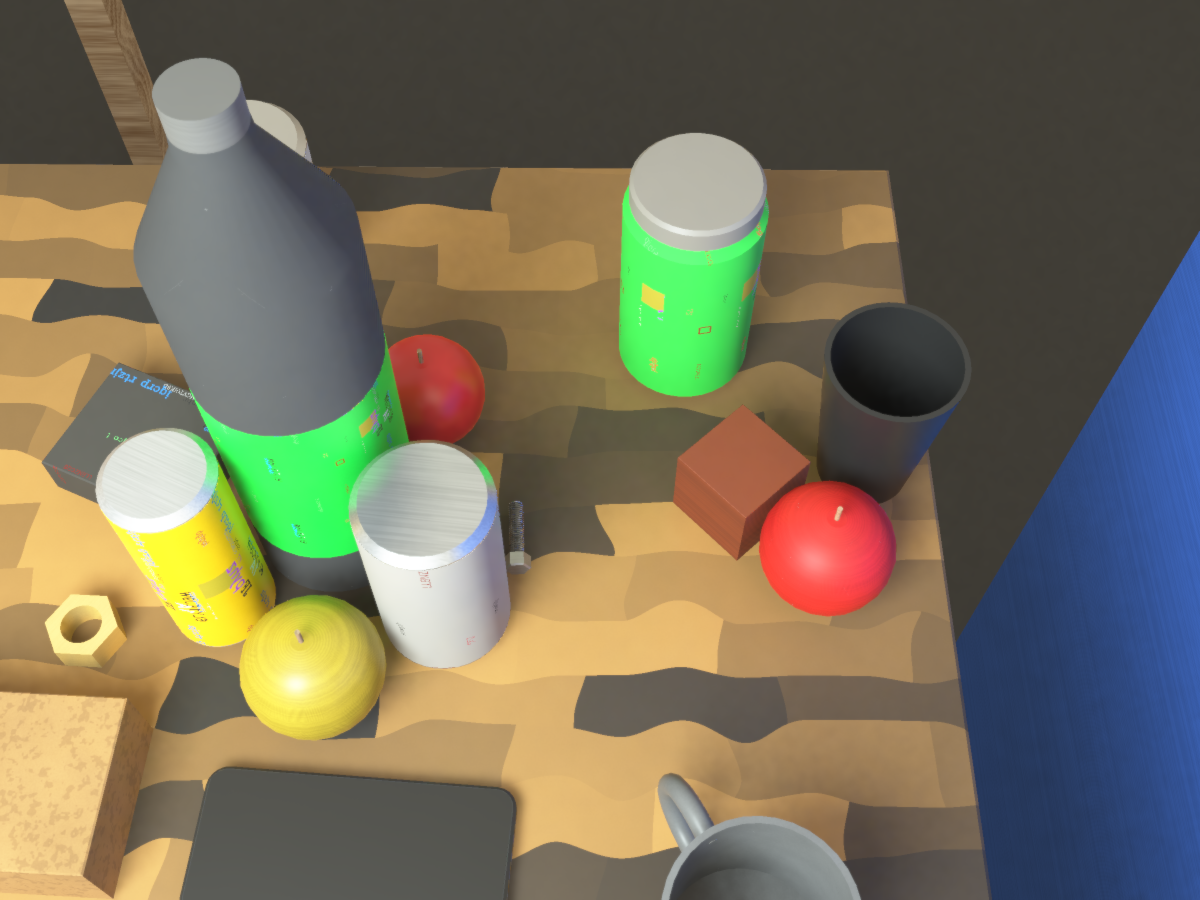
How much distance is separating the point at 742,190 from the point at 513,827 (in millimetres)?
327

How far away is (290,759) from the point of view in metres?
0.655

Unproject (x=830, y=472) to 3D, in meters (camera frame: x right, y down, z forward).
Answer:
(0.124, 0.012, 0.717)

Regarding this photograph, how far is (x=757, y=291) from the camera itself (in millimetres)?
806

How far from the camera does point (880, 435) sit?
0.653m

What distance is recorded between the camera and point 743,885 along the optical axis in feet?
2.037

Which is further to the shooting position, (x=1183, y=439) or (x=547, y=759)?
(x=1183, y=439)

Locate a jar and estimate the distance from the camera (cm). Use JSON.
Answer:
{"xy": [690, 262], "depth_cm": 65.8}

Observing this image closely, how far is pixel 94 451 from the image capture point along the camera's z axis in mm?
713

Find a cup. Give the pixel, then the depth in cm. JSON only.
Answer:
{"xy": [887, 380], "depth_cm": 71.6}

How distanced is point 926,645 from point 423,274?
0.366 m

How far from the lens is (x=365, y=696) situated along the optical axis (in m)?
0.630

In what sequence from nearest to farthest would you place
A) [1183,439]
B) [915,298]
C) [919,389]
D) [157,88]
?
[157,88] < [919,389] < [1183,439] < [915,298]

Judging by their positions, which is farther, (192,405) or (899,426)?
(192,405)

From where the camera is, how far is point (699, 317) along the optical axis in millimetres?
695

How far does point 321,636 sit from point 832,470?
0.280 meters

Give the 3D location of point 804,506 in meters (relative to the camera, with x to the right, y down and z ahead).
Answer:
(0.101, 0.028, 0.661)

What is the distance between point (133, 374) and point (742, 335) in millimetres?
337

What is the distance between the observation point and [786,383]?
2.530ft
